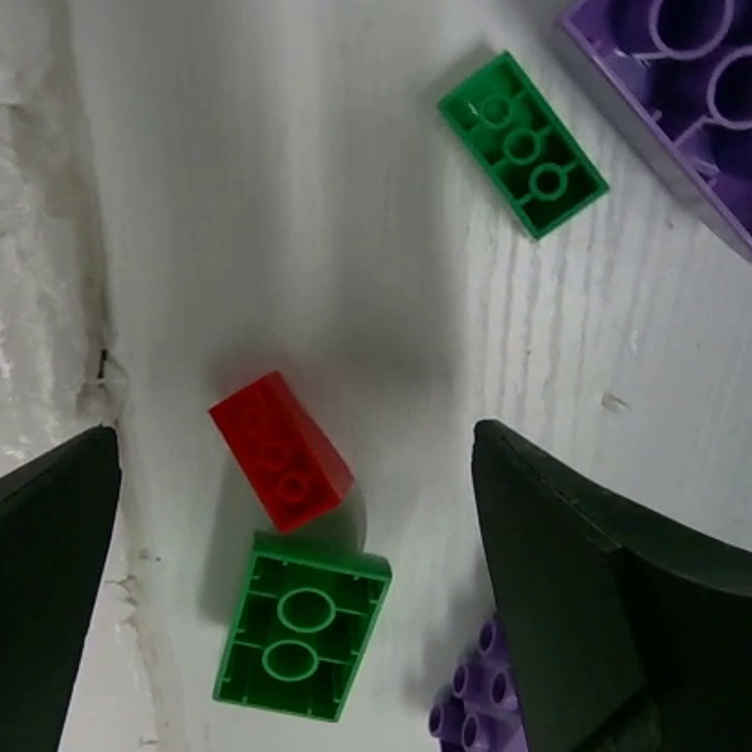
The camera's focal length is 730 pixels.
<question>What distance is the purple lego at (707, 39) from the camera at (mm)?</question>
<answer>116 millimetres.</answer>
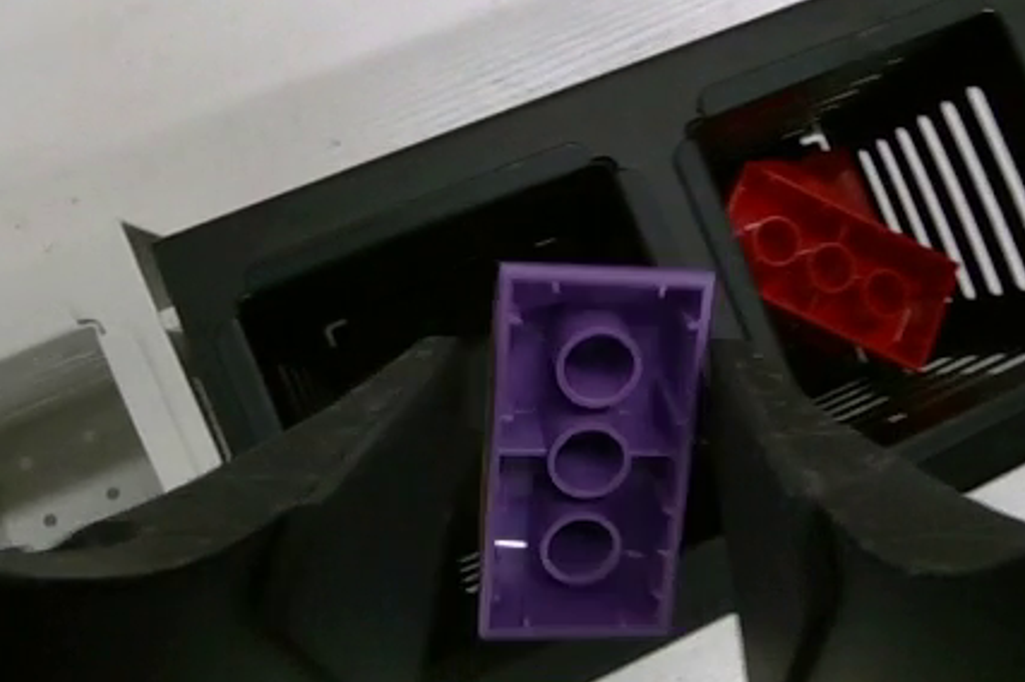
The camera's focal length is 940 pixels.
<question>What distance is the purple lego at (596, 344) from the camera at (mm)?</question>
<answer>143 millimetres.</answer>
